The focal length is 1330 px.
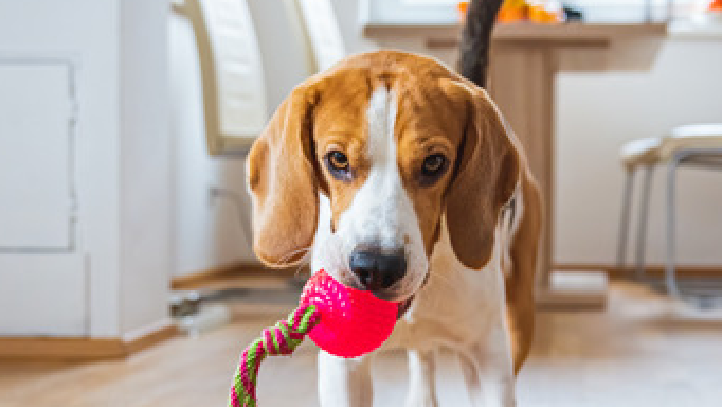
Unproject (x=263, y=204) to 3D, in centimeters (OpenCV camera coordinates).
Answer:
(-10, 0, 136)

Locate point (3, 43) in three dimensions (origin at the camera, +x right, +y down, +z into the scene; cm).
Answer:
(-81, -36, 306)

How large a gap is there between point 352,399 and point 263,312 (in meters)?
2.77

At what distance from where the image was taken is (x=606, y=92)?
5864mm

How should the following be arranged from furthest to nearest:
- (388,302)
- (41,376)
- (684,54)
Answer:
(684,54) > (41,376) > (388,302)

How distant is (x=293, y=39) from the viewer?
5.96 m

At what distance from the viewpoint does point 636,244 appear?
19.4ft

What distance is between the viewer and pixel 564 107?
19.4 feet

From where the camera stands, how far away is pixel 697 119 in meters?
5.83

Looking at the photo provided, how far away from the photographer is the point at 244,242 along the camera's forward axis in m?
6.09

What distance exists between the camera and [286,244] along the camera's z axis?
1304 mm

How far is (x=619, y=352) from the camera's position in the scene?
10.5ft

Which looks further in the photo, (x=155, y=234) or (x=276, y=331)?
(x=155, y=234)

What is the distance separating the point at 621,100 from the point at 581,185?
0.42 m

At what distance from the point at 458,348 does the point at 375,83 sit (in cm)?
38

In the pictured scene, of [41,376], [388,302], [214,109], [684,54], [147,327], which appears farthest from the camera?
[684,54]

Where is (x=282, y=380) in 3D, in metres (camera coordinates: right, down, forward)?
(-0.16, 0.37, 2.75)

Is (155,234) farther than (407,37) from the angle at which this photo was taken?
No

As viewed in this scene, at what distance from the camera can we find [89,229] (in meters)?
3.06

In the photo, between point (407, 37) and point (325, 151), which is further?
point (407, 37)

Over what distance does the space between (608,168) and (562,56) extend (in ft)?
5.21

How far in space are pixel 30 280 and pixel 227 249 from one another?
9.61ft

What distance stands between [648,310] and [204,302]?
4.71ft
